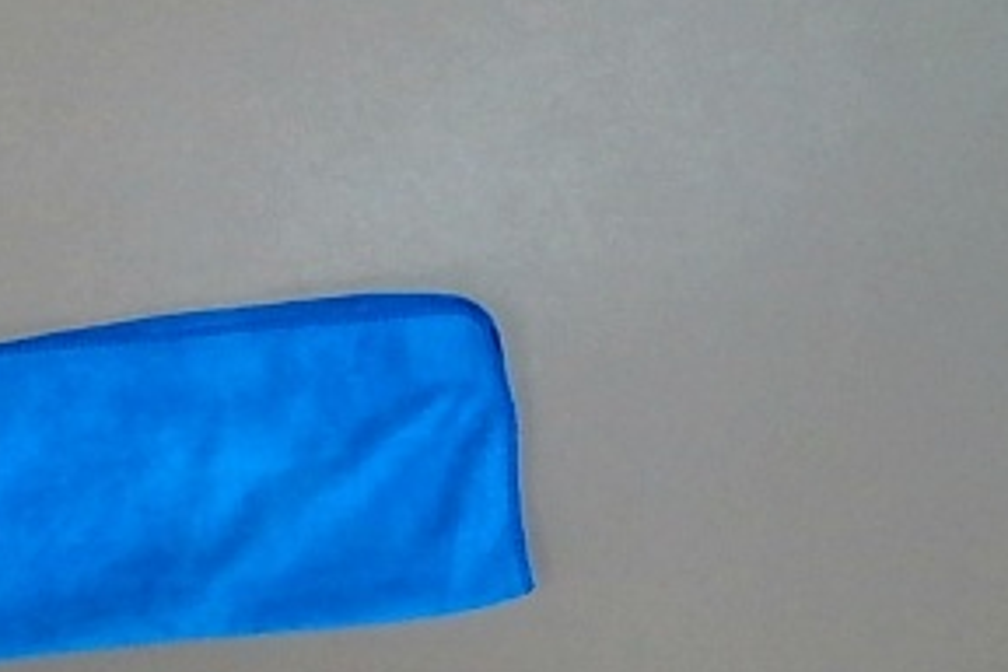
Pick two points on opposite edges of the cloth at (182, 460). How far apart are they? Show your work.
Real span ~ 14.9 cm
Opposite edges: (169, 315), (198, 636)
Span in pixels = sqrt((198 - 169)**2 + (636 - 315)**2) = 322 px
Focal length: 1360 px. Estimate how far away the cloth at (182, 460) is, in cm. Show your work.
Depth = focal length * real span / span in pixels = 1360 * 14.9 / 322 = 62.9 cm
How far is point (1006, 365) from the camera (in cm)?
62.8
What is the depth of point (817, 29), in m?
0.612
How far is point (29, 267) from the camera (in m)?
0.619
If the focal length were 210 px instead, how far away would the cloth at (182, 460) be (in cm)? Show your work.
Depth = focal length * real span / span in pixels = 210 * 14.9 / 322 = 9.7 cm
